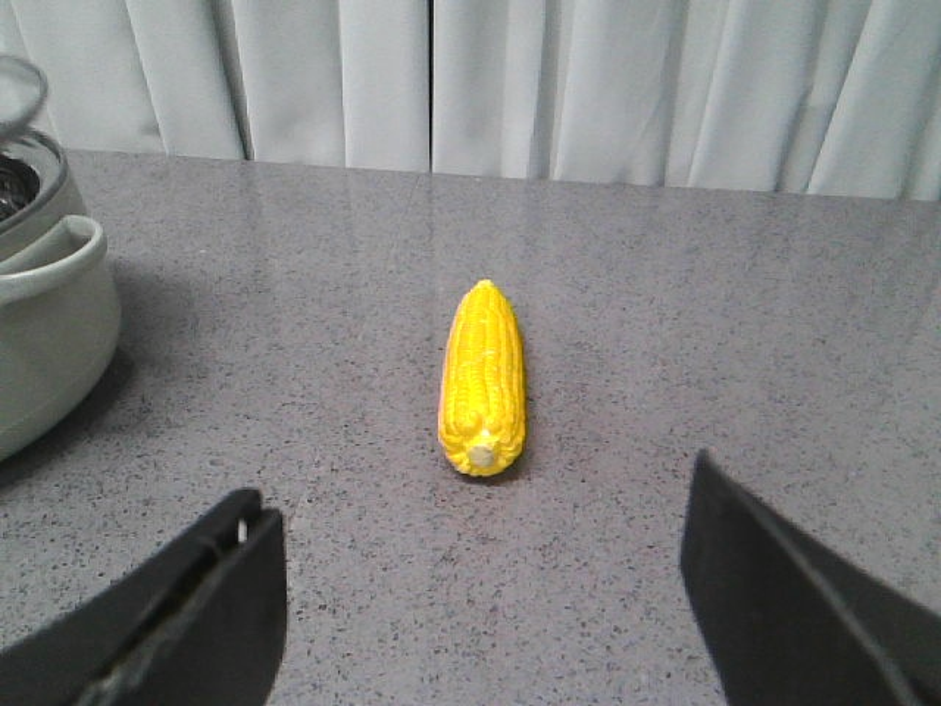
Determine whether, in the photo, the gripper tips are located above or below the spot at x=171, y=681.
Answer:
above
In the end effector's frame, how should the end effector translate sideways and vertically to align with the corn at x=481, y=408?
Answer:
right by 0.3 centimeters, down by 10.1 centimeters
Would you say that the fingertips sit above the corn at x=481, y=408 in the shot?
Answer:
no
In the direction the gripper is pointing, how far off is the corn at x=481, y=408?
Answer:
25.0 centimeters
